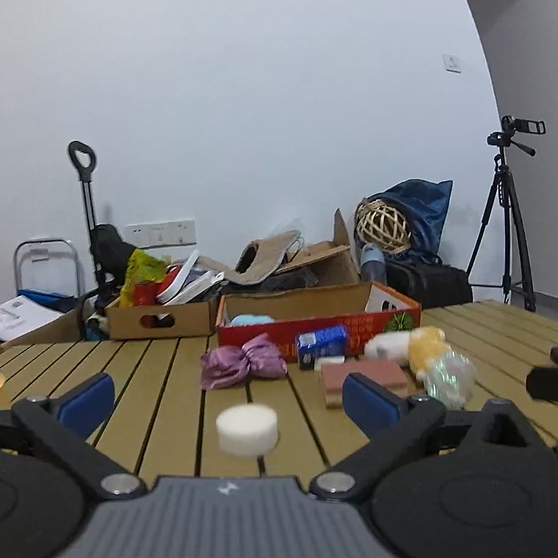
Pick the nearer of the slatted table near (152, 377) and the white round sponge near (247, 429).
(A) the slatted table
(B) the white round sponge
(B) the white round sponge
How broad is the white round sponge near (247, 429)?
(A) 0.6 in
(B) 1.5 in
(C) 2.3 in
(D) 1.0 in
(C) 2.3 in
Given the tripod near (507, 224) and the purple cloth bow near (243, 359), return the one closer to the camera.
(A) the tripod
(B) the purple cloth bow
(B) the purple cloth bow
